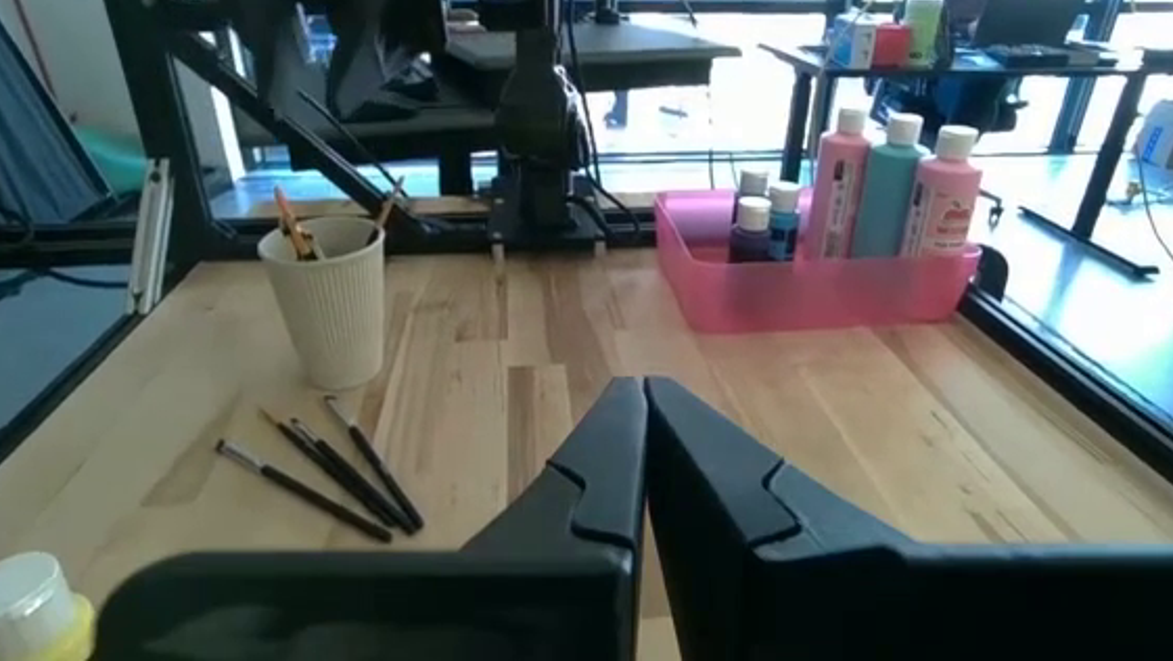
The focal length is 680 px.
Toward which side of the frame must the teal squeeze bottle be moved to get to the white ribbed cup? Say left or right.

Left

Is the white ribbed cup too wide for gripper fingers that max out at 4 centimetres? (Y/N)

Y

To bring the teal squeeze bottle over to the white ribbed cup, does the robot need to move it down or up in the image?

Down

